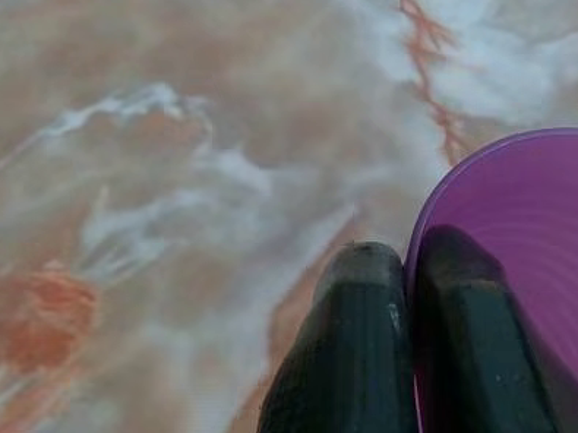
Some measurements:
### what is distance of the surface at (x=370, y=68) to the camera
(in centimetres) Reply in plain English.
The surface at (x=370, y=68) is at a depth of 26.7 cm.

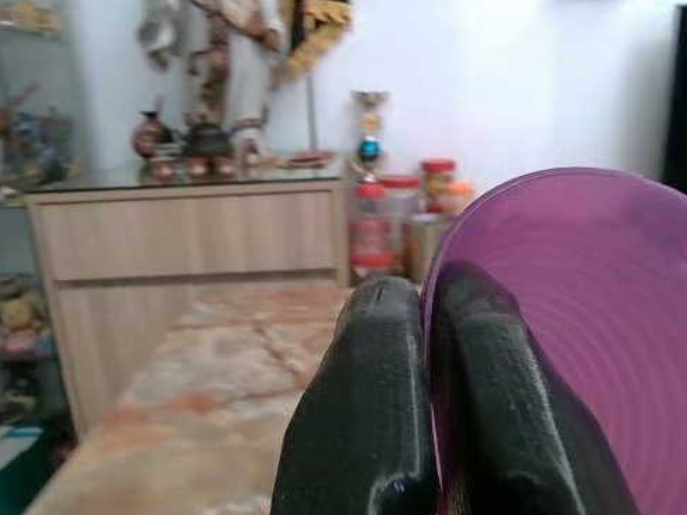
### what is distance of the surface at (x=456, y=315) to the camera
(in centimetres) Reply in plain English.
The surface at (x=456, y=315) is at a depth of 7.7 cm.

